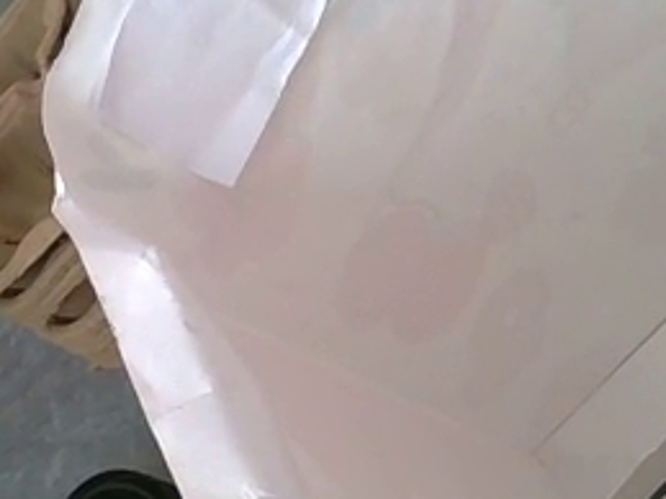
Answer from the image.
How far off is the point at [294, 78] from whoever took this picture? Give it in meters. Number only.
0.242
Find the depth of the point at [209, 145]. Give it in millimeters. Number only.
231
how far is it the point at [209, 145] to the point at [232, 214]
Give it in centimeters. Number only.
1.8
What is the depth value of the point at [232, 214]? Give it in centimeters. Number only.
23.9
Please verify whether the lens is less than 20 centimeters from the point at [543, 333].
nope
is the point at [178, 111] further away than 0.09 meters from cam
yep
